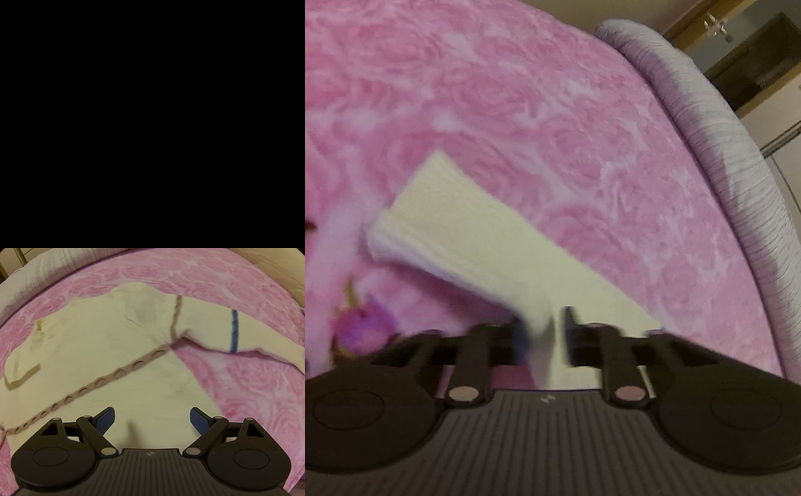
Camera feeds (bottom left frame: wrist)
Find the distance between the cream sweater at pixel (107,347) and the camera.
Close to 25.6 centimeters.
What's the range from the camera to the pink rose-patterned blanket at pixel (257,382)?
Depth: 20.5 centimeters.
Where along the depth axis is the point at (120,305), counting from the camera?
Around 29.9 centimeters.
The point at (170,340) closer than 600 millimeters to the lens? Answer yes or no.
yes
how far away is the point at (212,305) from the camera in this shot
27.9 centimeters from the camera.
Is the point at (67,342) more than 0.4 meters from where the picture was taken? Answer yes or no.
no
